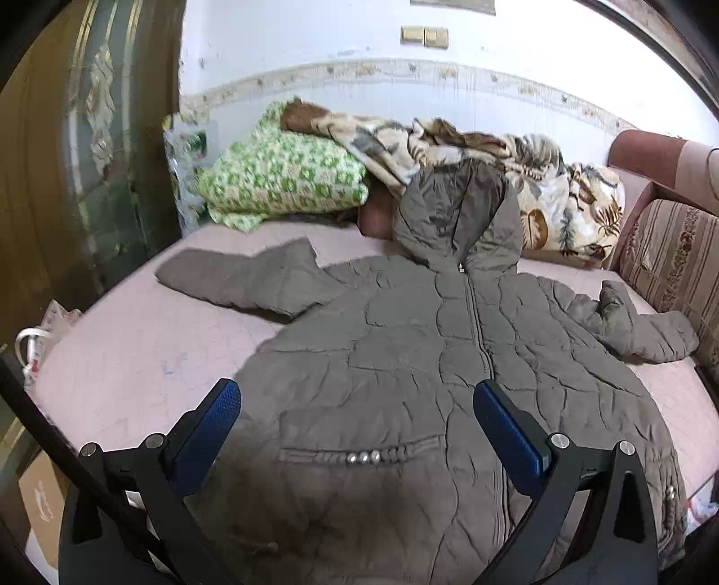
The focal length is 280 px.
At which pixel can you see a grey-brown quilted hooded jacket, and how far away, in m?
(418, 360), 0.286 m

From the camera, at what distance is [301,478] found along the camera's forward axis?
7.16 inches

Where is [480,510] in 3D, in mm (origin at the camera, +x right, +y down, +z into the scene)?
(90, 155, 146)

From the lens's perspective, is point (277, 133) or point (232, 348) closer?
point (232, 348)

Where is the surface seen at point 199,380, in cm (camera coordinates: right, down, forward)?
(-19.1, 9.6, 28.3)

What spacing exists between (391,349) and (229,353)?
0.674ft

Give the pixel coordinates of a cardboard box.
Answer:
(41, 504)

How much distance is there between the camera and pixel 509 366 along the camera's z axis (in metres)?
0.279

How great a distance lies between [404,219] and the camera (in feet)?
1.810

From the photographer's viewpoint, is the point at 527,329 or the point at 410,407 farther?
the point at 527,329

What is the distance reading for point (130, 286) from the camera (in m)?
0.479

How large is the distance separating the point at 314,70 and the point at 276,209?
0.668m

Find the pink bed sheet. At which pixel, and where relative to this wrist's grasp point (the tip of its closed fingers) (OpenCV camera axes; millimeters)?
(135, 360), offset (-319, 52, 162)

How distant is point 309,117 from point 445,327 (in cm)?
74.0

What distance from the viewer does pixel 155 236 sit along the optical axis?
0.895m

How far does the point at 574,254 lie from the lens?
60.5 centimetres

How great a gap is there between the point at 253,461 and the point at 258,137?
880mm

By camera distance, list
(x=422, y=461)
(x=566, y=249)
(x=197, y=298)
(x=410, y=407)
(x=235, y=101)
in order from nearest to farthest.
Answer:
1. (x=422, y=461)
2. (x=410, y=407)
3. (x=197, y=298)
4. (x=566, y=249)
5. (x=235, y=101)

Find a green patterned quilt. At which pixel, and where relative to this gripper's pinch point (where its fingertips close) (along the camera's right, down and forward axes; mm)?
(279,180), offset (-206, -344, 520)

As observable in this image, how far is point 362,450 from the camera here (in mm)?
199

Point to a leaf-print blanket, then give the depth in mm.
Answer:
[517, 180], 641 mm

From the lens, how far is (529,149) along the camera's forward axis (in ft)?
2.223

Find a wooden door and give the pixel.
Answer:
[68,180]
